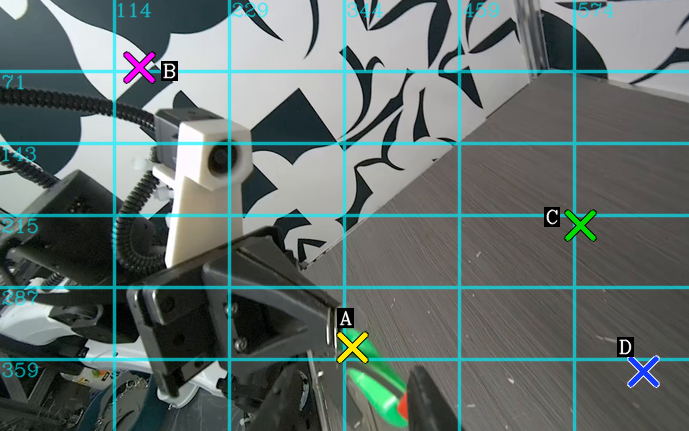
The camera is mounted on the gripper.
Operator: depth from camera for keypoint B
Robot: Roughly 0.500 metres.
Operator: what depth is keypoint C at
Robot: Keypoint C sits about 0.424 metres away.
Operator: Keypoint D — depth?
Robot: 0.310 metres or so.
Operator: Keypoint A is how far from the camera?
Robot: I'd say 0.144 metres.
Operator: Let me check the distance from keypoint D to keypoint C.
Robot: My estimate is 0.182 metres.
